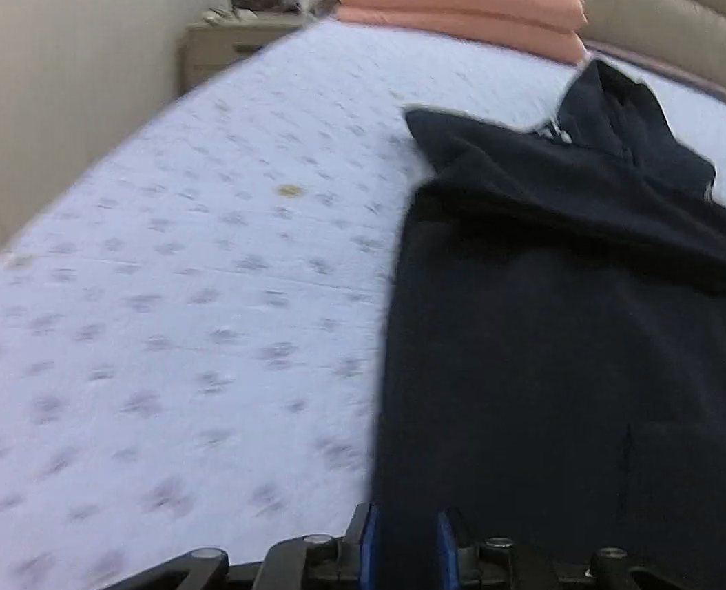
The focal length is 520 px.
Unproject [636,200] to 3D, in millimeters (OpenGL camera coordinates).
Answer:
(247, 97, -426)

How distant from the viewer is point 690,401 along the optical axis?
25.3 cm

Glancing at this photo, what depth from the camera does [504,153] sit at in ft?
1.38

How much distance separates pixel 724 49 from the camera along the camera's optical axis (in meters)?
1.50

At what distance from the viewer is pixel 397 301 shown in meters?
0.30

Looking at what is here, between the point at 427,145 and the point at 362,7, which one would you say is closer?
the point at 427,145

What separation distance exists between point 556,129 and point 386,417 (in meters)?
0.46

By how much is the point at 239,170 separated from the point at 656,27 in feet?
6.08

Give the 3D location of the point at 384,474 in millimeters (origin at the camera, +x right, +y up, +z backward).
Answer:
(8, -76, -209)

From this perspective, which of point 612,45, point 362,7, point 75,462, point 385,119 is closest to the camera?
point 75,462

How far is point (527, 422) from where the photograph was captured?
237 mm

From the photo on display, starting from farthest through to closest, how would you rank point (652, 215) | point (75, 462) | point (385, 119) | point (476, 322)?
1. point (385, 119)
2. point (652, 215)
3. point (476, 322)
4. point (75, 462)

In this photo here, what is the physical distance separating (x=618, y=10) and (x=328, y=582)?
6.738 feet

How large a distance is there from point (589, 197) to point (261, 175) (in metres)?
0.28

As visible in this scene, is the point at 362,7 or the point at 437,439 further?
the point at 362,7

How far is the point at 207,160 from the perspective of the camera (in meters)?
0.44

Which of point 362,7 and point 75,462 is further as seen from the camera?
point 362,7

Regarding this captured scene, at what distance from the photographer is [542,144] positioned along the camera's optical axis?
1.478 feet

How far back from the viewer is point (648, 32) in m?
1.54

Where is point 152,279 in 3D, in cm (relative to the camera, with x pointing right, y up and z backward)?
(-13.1, 1.4, -30.5)

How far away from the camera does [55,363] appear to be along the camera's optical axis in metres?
0.24

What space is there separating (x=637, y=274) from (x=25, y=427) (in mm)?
408

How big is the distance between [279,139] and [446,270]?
0.25 meters
